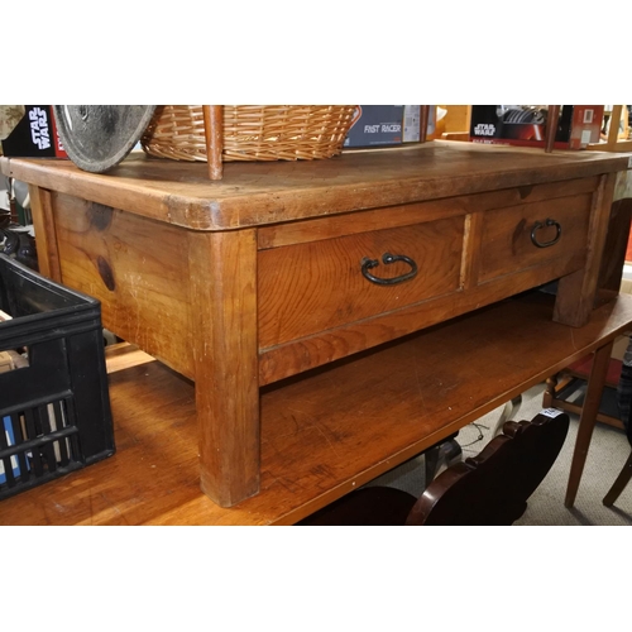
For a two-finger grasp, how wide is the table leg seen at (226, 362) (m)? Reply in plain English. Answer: Side to side, the width of the table leg seen at (226, 362) is about 0.09m.
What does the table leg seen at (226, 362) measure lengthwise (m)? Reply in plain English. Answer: The true length of the table leg seen at (226, 362), not its pixel size, is 0.39m.
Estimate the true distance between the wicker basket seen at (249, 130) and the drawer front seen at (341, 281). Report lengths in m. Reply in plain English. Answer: The distance separating the wicker basket seen at (249, 130) and the drawer front seen at (341, 281) is roughly 0.30m.
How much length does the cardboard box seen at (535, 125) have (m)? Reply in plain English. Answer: In the real world, the longest dimension of the cardboard box seen at (535, 125) is about 0.33m.
